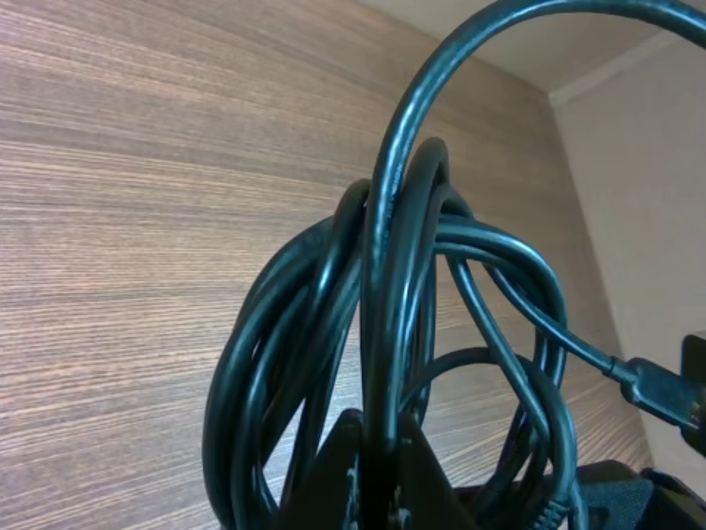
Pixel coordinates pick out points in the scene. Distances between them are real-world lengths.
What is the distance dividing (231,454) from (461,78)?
0.656m

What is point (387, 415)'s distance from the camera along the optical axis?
79 millimetres

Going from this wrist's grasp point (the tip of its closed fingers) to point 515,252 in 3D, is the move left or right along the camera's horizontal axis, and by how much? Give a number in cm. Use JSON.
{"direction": "right", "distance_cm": 3.3}

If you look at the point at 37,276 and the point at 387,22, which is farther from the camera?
the point at 387,22

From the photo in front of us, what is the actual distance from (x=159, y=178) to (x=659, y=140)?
2.395 ft

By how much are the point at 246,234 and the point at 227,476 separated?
0.946ft

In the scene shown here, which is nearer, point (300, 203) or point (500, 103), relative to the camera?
point (300, 203)

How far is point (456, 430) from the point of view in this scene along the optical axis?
1.523ft

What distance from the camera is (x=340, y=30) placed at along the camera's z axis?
1.704ft

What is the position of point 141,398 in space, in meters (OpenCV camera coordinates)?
(-0.130, 0.082, 0.301)

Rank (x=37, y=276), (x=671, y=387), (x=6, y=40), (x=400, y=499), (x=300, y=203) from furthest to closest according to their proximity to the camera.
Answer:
(x=300, y=203)
(x=6, y=40)
(x=37, y=276)
(x=671, y=387)
(x=400, y=499)

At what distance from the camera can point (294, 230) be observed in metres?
0.408

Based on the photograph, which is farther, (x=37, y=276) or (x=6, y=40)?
(x=6, y=40)

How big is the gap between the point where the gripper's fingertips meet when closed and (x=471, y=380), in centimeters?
43.1

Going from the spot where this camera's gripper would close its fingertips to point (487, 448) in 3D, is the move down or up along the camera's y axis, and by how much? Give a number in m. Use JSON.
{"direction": "down", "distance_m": 0.157}

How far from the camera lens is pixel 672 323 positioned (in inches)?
27.53

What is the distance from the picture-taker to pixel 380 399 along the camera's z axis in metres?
0.080

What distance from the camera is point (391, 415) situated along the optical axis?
3.12 inches

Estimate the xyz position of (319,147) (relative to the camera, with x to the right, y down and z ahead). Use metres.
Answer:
(-0.030, -0.110, 0.453)

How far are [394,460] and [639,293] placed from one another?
80.2 centimetres

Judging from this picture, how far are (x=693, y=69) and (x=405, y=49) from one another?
0.455 m

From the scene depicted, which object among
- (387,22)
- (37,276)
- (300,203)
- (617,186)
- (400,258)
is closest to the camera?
(400,258)

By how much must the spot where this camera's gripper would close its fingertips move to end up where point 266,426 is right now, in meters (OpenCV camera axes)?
(-0.023, 0.001, 0.009)

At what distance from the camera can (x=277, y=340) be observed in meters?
0.102

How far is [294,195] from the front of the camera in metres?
0.419

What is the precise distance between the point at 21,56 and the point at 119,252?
13.7 cm

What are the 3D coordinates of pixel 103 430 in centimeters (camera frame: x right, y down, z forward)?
(-14.4, 9.6, 28.3)
